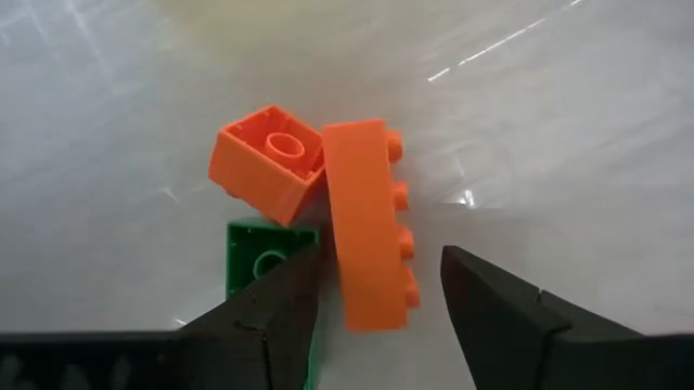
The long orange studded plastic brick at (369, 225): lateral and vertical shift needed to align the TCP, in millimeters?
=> 4 millimetres left; 12 millimetres up.
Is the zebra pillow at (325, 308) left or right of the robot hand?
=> Not in this picture.
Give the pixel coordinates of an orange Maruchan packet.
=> Not visible.
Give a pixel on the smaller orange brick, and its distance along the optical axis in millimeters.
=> (267, 163), 105 millimetres
